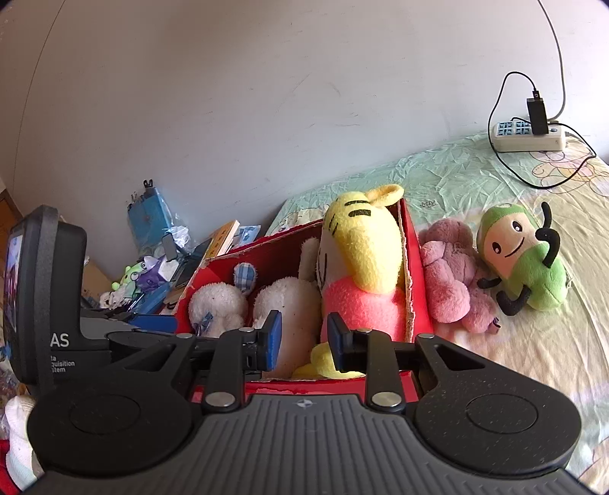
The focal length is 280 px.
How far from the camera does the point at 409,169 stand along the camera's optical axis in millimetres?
585

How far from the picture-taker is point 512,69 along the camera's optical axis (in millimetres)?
419

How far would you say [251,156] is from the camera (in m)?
0.749

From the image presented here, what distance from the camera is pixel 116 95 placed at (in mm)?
685

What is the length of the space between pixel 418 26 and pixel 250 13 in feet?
1.253

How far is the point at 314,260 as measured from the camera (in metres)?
0.296

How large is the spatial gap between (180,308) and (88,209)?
4.036 ft

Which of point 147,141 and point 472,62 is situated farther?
point 147,141

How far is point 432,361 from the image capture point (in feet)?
0.233

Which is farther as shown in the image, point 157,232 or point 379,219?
point 157,232

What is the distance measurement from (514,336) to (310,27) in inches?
26.49

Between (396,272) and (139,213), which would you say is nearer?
(396,272)

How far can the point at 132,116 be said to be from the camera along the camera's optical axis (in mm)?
732

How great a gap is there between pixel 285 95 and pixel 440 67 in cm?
37.2

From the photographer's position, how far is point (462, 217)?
387 mm

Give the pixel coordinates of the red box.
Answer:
(417,305)

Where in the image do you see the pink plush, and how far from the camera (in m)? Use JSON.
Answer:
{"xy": [453, 274], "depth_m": 0.267}

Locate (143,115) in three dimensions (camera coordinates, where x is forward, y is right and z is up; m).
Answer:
(0.725, -0.518, 0.420)

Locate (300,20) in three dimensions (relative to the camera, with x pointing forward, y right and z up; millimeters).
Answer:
(486, -13, 508)

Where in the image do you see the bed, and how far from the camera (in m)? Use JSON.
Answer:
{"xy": [533, 346], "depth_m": 0.196}
